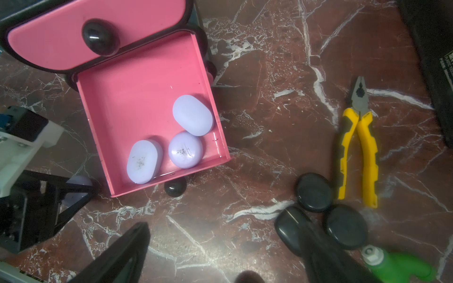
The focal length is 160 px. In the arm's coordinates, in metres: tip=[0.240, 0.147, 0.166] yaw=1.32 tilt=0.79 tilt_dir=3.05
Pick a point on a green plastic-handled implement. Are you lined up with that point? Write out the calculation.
Green plastic-handled implement: pixel (394, 266)
Where the gripper would land, going straight down: (239, 208)
Error right in the picture ≈ 0.174 m
Error up in the picture ≈ -0.051 m
Picture right, in the arm's axes = (cos(yaw), sin(yaw)) = (cos(1.32), sin(1.32)) = (0.248, 0.969)
Picture up, in the arm's axes = (-sin(yaw), cos(yaw)) = (-0.969, 0.248)
Move = error right × picture right + error up × picture up = 0.174 × (0.248, 0.969) + (-0.051) × (-0.969, 0.248) = (0.093, 0.156) m
Target = tip + move = (0.240, 0.147) + (0.093, 0.156) = (0.333, 0.303) m
Distance to move = √(0.093² + 0.156²) = 0.182 m
Lined up (within 0.02 m)? 0.182 ≥ 0.02, so no
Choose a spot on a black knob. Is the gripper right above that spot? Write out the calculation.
Black knob: pixel (101, 38)
Where the gripper would land, going straight down: (239, 208)
Error right in the picture ≈ -0.118 m
Error up in the picture ≈ 0.150 m
Picture right, in the arm's axes = (cos(yaw), sin(yaw)) = (cos(1.32), sin(1.32)) = (0.248, 0.969)
Picture up, in the arm's axes = (-sin(yaw), cos(yaw)) = (-0.969, 0.248)
Move = error right × picture right + error up × picture up = -0.118 × (0.248, 0.969) + 0.150 × (-0.969, 0.248) = (-0.175, -0.077) m
Target = tip + move = (0.240, 0.147) + (-0.175, -0.077) = (0.065, 0.070) m
Distance to move = √((-0.175)² + (-0.077)²) = 0.191 m
Lined up (within 0.02 m)? 0.191 ≥ 0.02, so no
